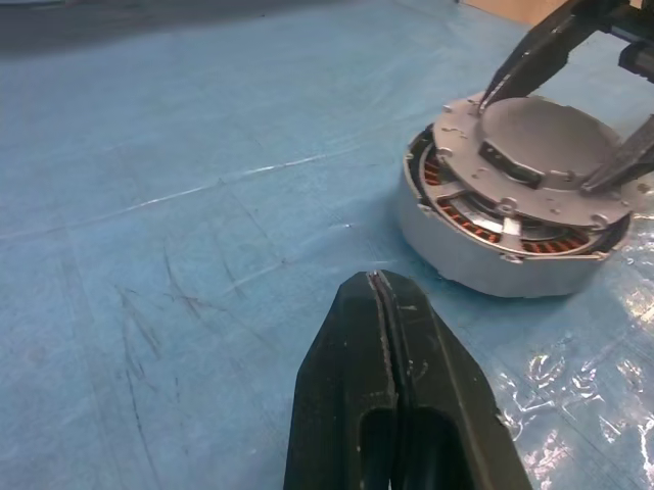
> Would the motor housing mostly fit inside a crop of the image's right half?
yes
> Would the lid have a bigger row number than the motor housing in an image array where row 0 is the top?
no
> Suppose the image is mirrored top-to-bottom; is the lid then positioned higher in it than the motor housing?
no
> Starting from the centre of the picture, which direction leads toward the lid, left or right?
right
